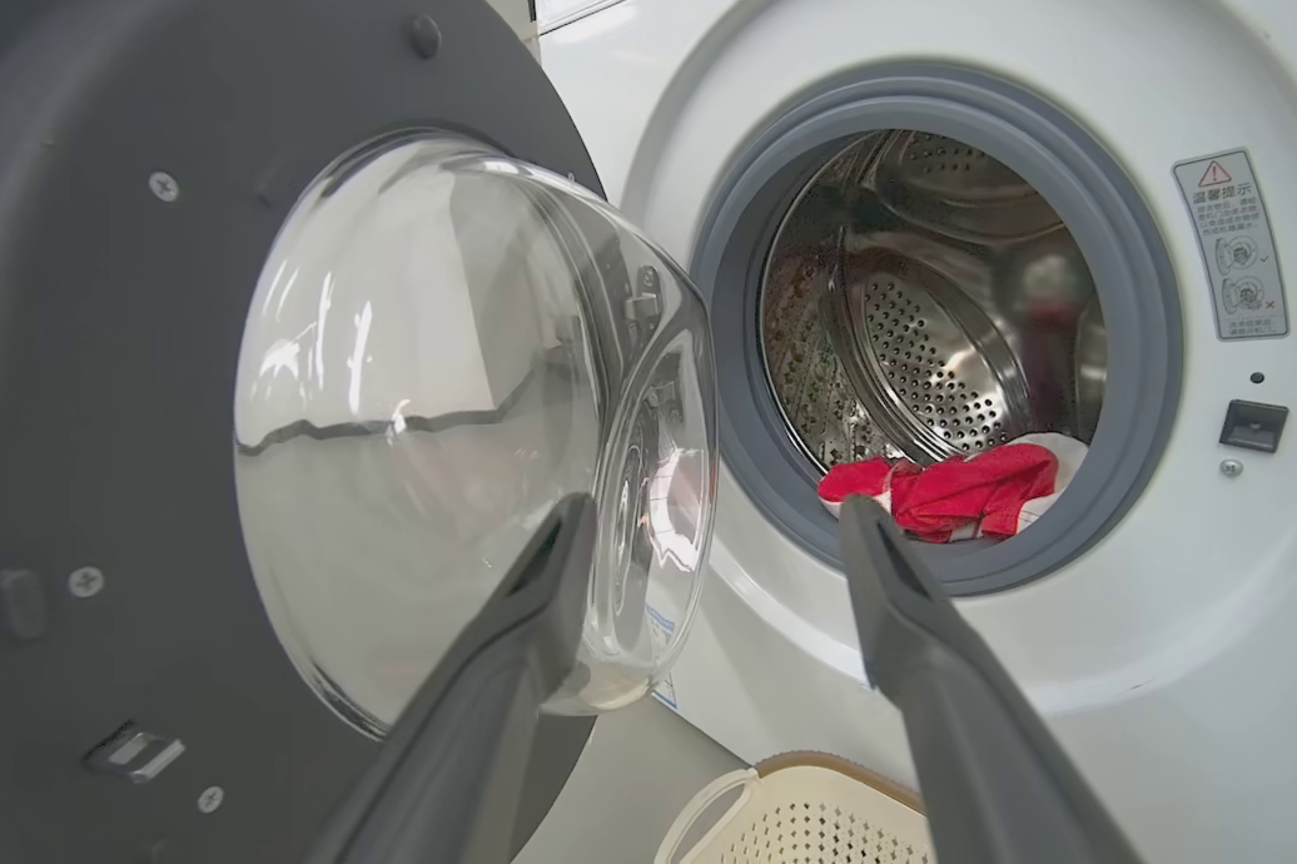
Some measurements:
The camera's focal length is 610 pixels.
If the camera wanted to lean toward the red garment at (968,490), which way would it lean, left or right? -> right
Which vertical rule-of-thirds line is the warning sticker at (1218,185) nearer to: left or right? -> right
